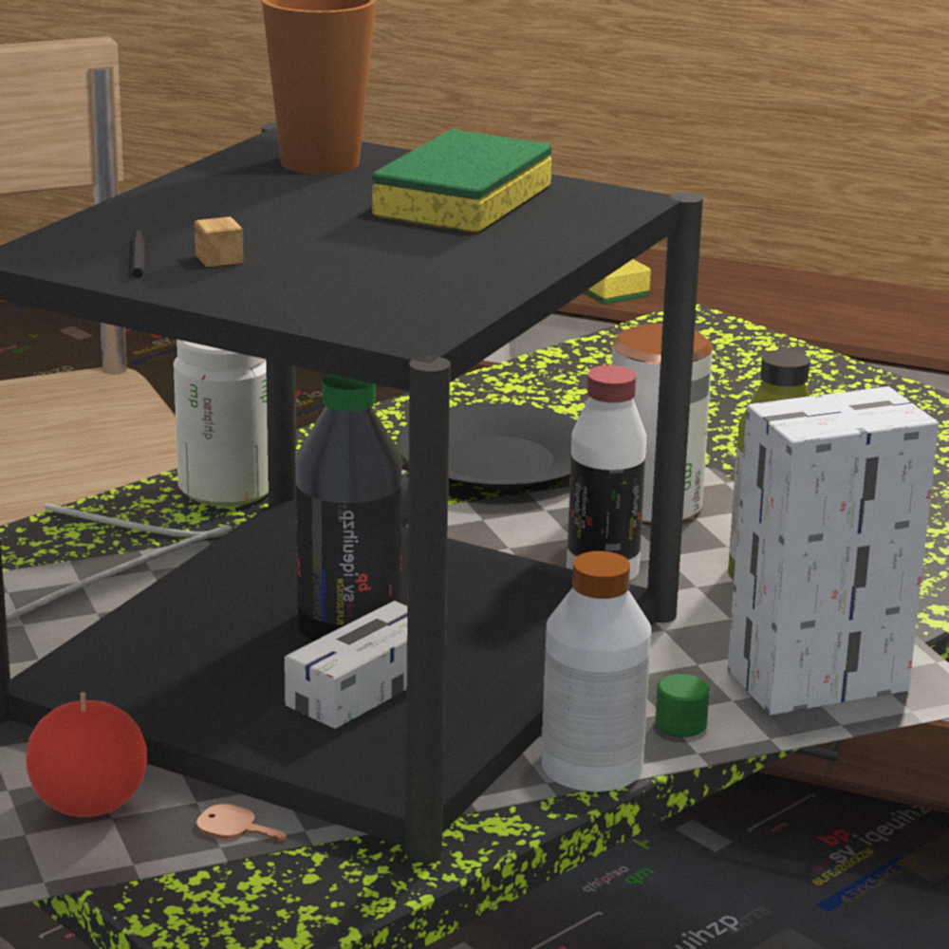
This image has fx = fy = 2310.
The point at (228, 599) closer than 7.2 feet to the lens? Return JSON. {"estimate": true}
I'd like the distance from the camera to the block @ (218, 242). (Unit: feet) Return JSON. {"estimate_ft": 3.9}
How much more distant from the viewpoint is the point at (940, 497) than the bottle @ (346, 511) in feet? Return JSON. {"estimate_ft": 0.9}
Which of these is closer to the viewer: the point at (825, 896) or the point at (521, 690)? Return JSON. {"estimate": "point at (521, 690)"}
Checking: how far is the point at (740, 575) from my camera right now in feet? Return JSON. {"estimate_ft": 4.4}
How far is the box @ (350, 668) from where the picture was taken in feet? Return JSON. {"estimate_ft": 4.1}
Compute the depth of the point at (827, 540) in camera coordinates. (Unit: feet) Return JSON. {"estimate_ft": 4.2}
